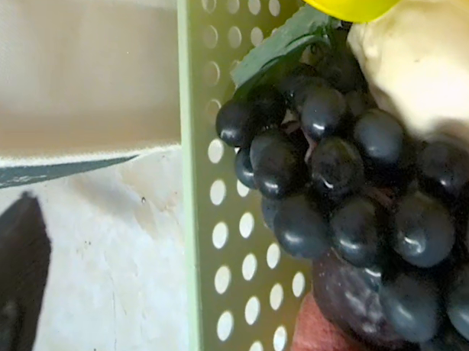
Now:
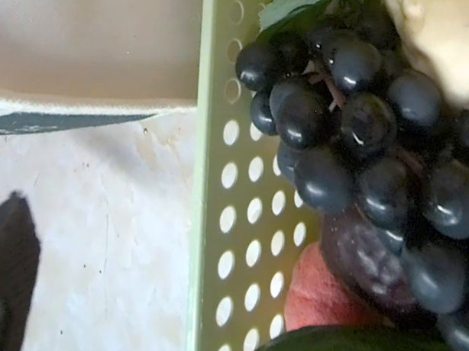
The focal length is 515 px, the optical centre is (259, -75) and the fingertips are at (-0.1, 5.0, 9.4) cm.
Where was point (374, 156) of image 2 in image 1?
[345, 197]
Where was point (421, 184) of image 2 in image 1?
[390, 218]
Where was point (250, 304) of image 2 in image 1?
out of view
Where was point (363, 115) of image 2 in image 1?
[331, 159]
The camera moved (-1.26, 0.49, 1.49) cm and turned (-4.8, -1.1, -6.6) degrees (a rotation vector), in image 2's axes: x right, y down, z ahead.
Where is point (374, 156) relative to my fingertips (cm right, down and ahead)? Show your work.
Match in image 1: (345, 197)
Lens distortion: small
Without the rotation = (345, 197) rotated by (4.8, 1.1, 6.6) degrees = (323, 153)
Disparity in x = 323 - 374 = -51 px
Pixels from centre = 323 - 259 = 64 px
Depth = (focal length * move right - pixels from centre * move ahead) / disparity = (515 * (-1.26) - 64 * 1.49) / (-51) = (-648.9 - 95.36) / (-51) = -744.26 / (-51) = 14.6 cm
Right of the camera: about 3.3 cm
Down from the camera: about 6.2 cm
From the fingertips = (right, down, depth) - fingertips = (3.3, 6.2, 14.6) - (-0.1, 5.0, 9.4) = (3.4, 1.2, 5.2) cm
Between the fingers? no
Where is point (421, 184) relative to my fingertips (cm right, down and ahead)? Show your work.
Match in image 1: (390, 218)
Lens distortion: small
Without the rotation = (390, 218) rotated by (4.8, 1.1, 6.6) degrees = (364, 177)
Disparity in x = 364 - 421 = -57 px
Pixels from centre = 364 - 259 = 105 px
Depth = (focal length * move right - pixels from centre * move ahead) / disparity = (515 * (-1.26) - 105 * 1.49) / (-57) = (-648.9 - 156.45) / (-57) = -805.35 / (-57) = 14.1 cm
Right of the camera: about 4.5 cm
Down from the camera: about 6.7 cm
From the fingertips = (right, down, depth) - fingertips = (4.5, 6.7, 14.1) - (-0.1, 5.0, 9.4) = (4.6, 1.7, 4.7) cm
Between the fingers? no
